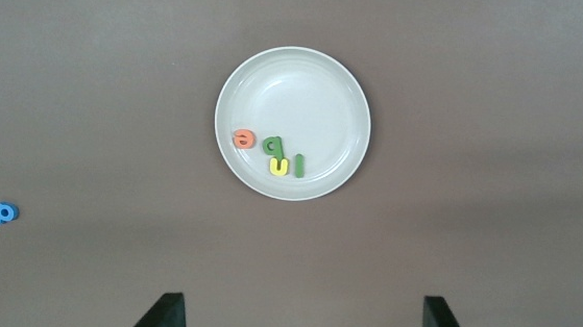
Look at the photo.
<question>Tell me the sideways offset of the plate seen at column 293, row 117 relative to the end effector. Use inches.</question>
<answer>left: 1.6</answer>
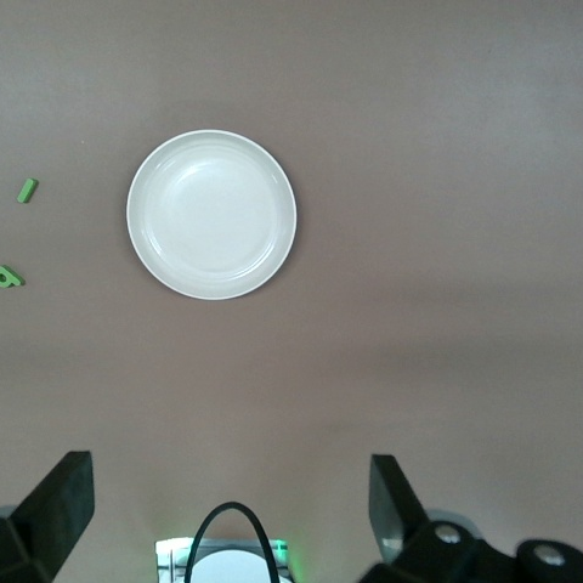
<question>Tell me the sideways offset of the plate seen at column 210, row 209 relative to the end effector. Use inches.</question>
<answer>left: 2.1</answer>
